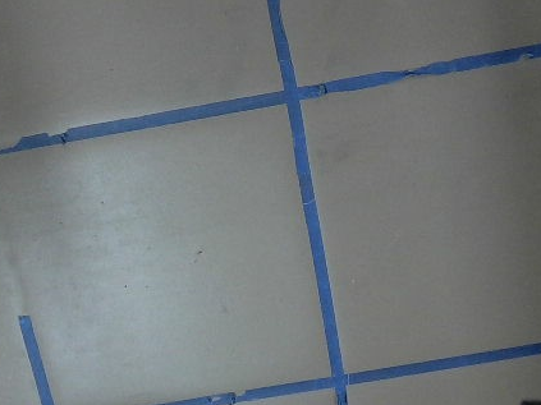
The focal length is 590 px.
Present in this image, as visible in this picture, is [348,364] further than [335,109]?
Yes

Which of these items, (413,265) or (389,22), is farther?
(413,265)

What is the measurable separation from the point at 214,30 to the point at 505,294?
31.4 centimetres

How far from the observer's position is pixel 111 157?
46.8cm

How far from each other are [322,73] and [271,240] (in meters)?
0.14

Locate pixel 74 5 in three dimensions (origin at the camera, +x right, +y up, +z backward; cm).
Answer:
(-14.6, 14.7, -44.6)

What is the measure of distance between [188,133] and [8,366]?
0.822 ft

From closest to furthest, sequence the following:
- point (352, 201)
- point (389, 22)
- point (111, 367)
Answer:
point (389, 22)
point (352, 201)
point (111, 367)

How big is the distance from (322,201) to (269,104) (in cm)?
8.7

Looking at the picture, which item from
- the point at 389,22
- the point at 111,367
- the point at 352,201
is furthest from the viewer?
the point at 111,367

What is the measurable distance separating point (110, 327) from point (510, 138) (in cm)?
35.7

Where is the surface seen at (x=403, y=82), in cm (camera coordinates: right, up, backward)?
(10.2, 9.2, -44.8)

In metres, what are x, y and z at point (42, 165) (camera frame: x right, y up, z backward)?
(-0.178, 0.029, -0.471)

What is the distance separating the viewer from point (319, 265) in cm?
47.9

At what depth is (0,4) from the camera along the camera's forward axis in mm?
449

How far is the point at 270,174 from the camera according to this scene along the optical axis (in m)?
0.47

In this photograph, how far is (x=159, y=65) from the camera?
452 millimetres

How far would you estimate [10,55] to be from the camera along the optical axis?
1.494 ft

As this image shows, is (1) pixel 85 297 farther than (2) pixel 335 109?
Yes

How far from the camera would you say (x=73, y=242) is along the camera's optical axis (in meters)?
0.48

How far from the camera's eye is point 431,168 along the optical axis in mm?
460

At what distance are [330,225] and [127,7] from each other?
0.23 metres

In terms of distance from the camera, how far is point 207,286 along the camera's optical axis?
486 mm
